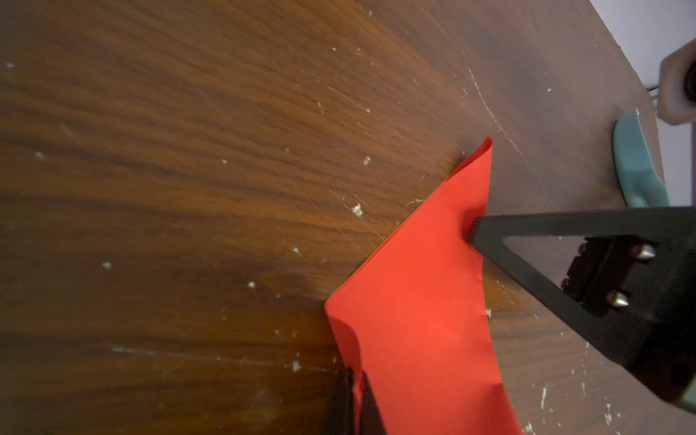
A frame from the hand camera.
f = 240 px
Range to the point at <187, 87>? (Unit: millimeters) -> 83 mm.
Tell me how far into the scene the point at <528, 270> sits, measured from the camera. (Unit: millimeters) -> About 123 mm.
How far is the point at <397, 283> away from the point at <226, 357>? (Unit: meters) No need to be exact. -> approx 0.07 m
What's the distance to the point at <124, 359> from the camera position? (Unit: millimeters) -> Estimated at 68 mm.
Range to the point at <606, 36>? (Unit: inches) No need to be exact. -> 13 in, roughly.
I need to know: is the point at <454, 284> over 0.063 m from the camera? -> Yes.
